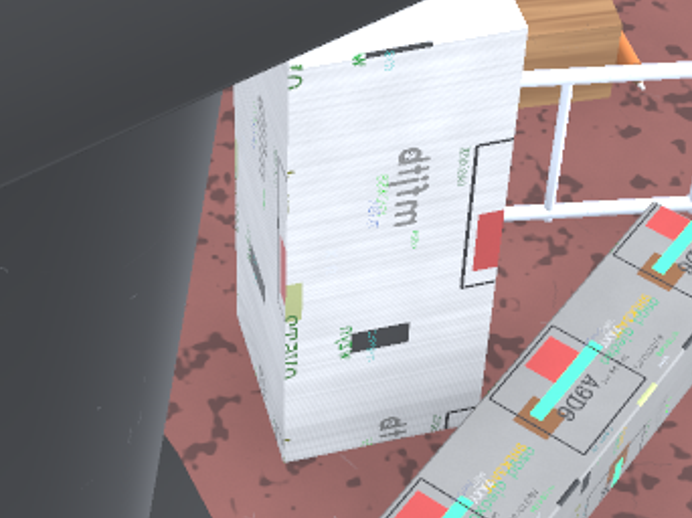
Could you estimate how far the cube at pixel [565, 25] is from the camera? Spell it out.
eight hundred sixteen millimetres
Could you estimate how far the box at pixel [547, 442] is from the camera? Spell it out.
six hundred ninety millimetres
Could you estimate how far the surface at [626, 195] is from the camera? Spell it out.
eight hundred thirteen millimetres
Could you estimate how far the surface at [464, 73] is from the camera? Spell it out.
five hundred ninety-nine millimetres
